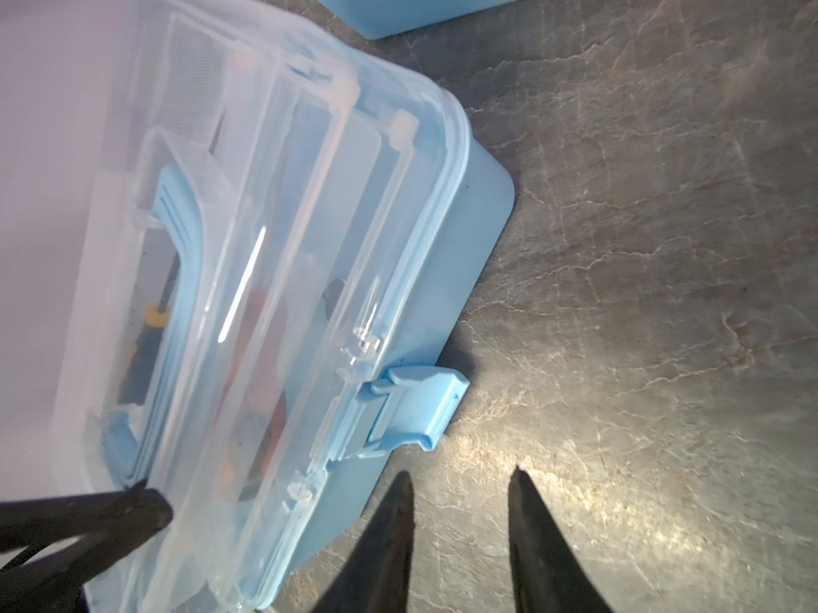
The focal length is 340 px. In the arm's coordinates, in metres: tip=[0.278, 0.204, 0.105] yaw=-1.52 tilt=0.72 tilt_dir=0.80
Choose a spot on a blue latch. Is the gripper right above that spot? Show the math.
Blue latch: at (416, 409)
Spot straight below the gripper: (552, 413)
Error right in the image ≈ -0.063 m
Error up in the image ≈ 0.000 m
Image right, in the arm's axes = (cos(yaw), sin(yaw)) = (cos(-1.52), sin(-1.52)) = (0.051, -0.999)
Image up, in the arm's axes = (-sin(yaw), cos(yaw)) = (0.999, 0.051)
Move = error right * image right + error up * image up = -0.063 * (0.051, -0.999) + 0.000 * (0.999, 0.051) = (-0.003, 0.063) m
Goal = tip + move = (0.278, 0.204) + (-0.003, 0.063) = (0.275, 0.267) m
Distance to move = sqrt((-0.003)^2 + 0.063^2) = 0.063 m
Lined up (within 0.02 m)? 0.063 >= 0.02, so no
